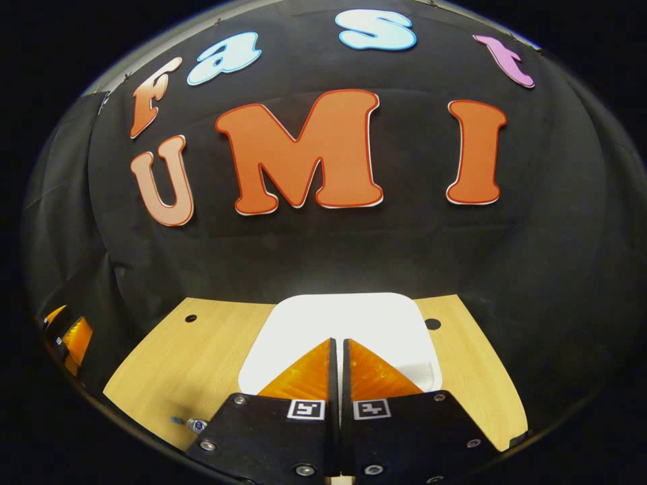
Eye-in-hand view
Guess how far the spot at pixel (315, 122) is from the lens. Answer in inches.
Roughly 15.0 inches

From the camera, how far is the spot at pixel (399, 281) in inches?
Roughly 22.0 inches

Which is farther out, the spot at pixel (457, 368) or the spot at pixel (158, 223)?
The spot at pixel (158, 223)

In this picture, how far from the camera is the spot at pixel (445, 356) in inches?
Roughly 14.6 inches

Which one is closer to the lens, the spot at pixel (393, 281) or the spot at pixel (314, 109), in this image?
The spot at pixel (314, 109)

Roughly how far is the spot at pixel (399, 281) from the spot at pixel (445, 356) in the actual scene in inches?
Roughly 10.4 inches

